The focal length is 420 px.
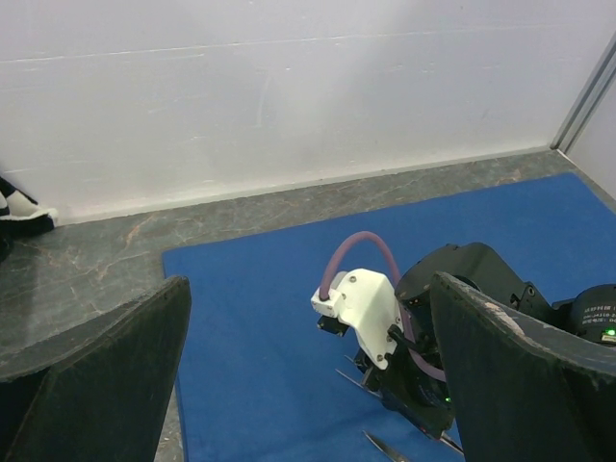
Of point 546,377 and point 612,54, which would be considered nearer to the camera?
point 546,377

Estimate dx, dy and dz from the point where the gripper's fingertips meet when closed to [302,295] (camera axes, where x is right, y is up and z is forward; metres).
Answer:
(-0.007, -0.066, 0.402)

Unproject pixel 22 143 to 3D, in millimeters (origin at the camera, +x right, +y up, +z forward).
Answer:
(-378, 116, 553)

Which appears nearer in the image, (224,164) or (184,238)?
(184,238)

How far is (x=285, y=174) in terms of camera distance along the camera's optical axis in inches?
27.95

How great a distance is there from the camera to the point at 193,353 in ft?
1.61

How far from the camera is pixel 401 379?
34.1 cm

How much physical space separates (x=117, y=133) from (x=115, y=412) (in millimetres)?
562

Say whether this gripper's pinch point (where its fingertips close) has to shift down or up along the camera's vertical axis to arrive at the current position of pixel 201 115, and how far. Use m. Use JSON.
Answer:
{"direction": "up", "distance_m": 0.184}

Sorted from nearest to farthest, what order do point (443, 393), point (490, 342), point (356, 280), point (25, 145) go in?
point (490, 342)
point (443, 393)
point (356, 280)
point (25, 145)

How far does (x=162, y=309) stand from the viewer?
0.396 ft

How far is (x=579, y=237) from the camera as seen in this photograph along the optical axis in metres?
0.65

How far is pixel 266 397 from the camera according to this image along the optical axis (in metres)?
0.46

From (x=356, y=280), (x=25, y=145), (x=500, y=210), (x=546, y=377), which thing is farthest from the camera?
(x=500, y=210)

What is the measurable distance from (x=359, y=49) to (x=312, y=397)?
46.9 cm

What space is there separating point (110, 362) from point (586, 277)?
67.8 cm

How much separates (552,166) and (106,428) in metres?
0.88

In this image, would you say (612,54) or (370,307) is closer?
(370,307)

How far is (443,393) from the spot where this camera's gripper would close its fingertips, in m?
0.22

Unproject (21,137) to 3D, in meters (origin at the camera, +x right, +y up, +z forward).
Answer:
(-0.375, 0.123, 0.545)

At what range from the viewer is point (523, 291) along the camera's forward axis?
0.26 metres

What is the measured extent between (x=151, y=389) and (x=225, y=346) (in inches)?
15.77

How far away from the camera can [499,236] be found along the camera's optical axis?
2.109 ft

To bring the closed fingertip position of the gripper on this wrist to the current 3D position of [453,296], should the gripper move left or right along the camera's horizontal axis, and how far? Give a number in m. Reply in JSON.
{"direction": "right", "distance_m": 0.043}

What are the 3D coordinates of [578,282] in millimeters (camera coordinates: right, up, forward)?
(390, -74, 587)

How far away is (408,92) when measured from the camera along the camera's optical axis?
0.67 m

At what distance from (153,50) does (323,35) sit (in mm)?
222
